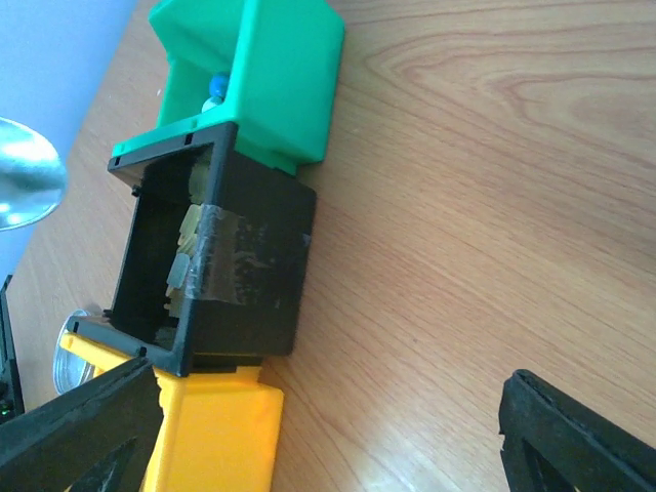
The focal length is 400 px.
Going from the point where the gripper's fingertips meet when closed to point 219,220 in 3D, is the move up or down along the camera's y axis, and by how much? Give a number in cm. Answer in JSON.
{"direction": "up", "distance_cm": 4.5}

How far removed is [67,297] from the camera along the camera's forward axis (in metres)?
0.485

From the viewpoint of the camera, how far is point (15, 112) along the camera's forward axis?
0.601 m

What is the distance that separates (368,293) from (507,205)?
3.19 inches

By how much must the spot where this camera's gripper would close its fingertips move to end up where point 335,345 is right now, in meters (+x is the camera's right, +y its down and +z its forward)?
(0.003, 0.021, 0.124)

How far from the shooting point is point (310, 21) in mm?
242

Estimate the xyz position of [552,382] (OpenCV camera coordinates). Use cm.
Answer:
(8.5, 5.2, 15.1)

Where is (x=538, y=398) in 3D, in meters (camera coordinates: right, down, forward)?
(0.041, 0.030, 0.078)

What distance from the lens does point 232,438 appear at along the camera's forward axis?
0.199 meters

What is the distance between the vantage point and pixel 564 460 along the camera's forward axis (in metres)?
0.069

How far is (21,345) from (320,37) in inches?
23.26

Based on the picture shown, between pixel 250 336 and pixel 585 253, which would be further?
pixel 250 336

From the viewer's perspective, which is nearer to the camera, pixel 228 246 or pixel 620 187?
pixel 620 187

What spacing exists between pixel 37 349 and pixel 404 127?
0.543 meters

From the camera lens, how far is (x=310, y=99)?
243 millimetres

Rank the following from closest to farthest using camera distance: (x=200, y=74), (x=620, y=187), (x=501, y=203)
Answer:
(x=620, y=187) → (x=501, y=203) → (x=200, y=74)

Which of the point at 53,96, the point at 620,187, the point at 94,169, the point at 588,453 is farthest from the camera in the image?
the point at 53,96

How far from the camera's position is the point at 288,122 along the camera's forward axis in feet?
0.751

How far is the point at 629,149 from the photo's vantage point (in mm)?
153

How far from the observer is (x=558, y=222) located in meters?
0.163

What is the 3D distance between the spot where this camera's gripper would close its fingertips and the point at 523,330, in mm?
102

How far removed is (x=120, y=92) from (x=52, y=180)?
42.6cm

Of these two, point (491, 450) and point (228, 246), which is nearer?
point (491, 450)

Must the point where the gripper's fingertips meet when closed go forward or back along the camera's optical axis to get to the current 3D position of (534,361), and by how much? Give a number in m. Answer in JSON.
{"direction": "forward", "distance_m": 0.061}

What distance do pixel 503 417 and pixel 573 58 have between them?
0.160 m

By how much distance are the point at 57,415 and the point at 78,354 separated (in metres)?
0.206

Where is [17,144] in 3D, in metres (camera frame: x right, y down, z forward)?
(-0.139, -0.045, 0.177)
